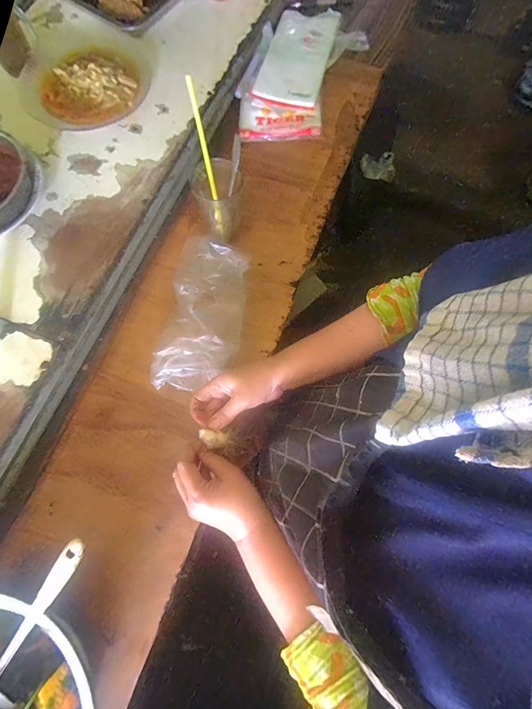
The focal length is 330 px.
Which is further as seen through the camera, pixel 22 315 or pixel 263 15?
pixel 263 15

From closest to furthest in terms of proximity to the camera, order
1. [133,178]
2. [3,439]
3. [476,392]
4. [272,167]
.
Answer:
[476,392] → [3,439] → [133,178] → [272,167]

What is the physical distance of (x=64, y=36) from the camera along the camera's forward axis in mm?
605

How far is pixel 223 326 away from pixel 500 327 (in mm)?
372

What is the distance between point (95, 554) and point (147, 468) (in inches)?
4.71

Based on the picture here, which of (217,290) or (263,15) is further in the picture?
(263,15)

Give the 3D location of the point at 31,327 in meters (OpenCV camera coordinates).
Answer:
(-0.347, -0.041, 0.460)

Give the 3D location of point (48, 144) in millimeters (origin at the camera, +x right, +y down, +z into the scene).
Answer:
(-378, -364, 524)

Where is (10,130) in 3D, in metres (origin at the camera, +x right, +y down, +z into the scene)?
(-0.459, -0.401, 0.536)

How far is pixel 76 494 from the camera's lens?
457 millimetres

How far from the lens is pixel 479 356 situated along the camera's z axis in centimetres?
18.1

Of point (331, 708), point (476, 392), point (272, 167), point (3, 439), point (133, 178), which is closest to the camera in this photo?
point (476, 392)

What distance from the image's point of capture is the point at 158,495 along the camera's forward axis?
47.2 cm

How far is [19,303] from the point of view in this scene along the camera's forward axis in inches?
18.31

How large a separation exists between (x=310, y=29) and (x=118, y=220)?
1.909 feet

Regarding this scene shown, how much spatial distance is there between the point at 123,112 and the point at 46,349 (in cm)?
43.2

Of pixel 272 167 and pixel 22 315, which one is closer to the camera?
pixel 22 315

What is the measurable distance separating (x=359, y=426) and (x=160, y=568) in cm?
36.4

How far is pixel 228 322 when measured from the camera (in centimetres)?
50.5

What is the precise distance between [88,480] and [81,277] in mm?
301

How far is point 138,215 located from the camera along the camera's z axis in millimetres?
508

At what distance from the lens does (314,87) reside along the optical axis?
1.981 ft

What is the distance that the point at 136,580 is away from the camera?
44.4cm
